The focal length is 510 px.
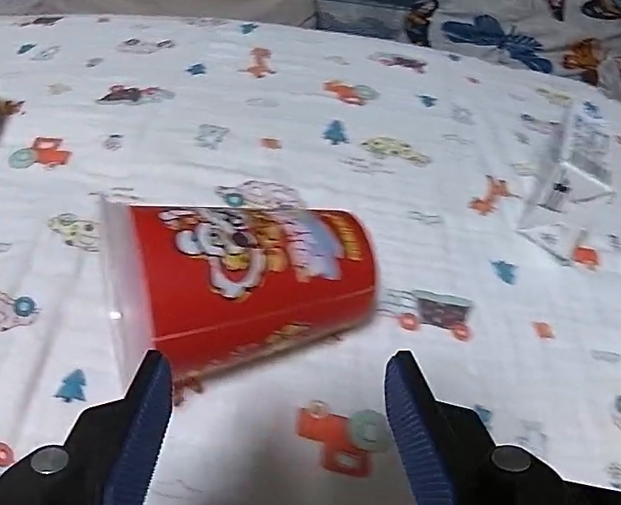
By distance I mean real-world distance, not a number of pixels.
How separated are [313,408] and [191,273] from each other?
0.091 meters

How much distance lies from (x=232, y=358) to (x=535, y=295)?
0.636 ft

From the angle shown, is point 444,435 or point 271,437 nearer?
point 444,435

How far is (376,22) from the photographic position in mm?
1116

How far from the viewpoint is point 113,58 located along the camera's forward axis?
401mm

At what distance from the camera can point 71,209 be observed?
28.6 centimetres

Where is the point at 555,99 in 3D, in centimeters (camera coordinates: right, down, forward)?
(26.0, -15.6, 47.9)

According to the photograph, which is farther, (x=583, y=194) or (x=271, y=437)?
(x=583, y=194)

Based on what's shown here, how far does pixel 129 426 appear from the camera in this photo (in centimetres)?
8.5

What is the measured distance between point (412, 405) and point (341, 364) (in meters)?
0.149

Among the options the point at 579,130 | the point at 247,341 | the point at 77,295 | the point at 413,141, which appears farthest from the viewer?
the point at 413,141

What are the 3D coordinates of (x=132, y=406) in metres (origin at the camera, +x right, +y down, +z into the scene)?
(-0.034, 0.030, 0.091)

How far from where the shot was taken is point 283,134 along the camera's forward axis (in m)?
0.359

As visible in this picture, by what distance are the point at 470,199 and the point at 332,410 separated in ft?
0.615

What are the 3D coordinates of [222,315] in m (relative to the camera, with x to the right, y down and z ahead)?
(-0.032, 0.023, 0.188)

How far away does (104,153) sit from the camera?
320mm

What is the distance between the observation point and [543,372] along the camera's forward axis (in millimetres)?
259

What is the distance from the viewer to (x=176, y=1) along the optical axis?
2.999ft

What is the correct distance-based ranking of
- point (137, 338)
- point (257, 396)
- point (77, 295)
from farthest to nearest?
point (77, 295), point (257, 396), point (137, 338)

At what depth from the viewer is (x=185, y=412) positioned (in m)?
0.217

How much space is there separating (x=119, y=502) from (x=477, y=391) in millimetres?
212

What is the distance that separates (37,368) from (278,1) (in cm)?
94.1

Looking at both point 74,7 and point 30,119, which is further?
point 74,7
